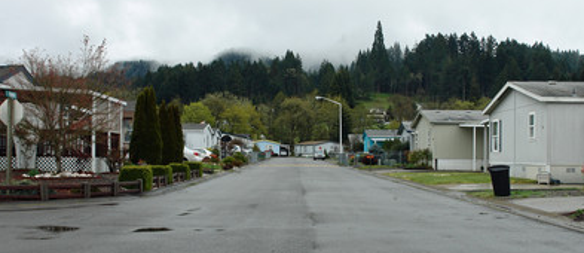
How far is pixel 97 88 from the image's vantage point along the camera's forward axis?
1011 inches

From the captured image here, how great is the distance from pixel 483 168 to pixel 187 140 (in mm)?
42409

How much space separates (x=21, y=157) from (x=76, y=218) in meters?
14.7

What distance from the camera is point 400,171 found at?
129 feet

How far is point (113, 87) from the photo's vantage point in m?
26.8

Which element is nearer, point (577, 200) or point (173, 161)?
point (577, 200)

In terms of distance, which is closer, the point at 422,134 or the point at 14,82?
the point at 14,82

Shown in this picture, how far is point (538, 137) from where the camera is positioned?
24.9 meters

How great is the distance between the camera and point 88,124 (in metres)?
24.6

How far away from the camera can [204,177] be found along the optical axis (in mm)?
31559

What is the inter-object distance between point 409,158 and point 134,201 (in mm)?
31014

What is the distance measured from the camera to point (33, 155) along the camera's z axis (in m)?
25.8

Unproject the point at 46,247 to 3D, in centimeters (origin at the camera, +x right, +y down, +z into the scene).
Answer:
(-368, 182, 886)

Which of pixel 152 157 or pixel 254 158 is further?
pixel 254 158

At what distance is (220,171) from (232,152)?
26.4m

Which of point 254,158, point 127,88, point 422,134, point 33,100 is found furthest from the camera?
point 254,158

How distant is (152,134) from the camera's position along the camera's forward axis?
26.0 meters

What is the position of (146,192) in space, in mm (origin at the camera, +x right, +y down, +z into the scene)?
(-4877, 2226, 19723)

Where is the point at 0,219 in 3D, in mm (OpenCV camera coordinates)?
(-6288, 2013, 12804)

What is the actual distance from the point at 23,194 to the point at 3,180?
479 cm

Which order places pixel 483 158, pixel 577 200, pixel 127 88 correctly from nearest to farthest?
pixel 577 200
pixel 127 88
pixel 483 158

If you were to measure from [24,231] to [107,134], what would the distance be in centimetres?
1897

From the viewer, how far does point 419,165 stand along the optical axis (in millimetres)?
42262
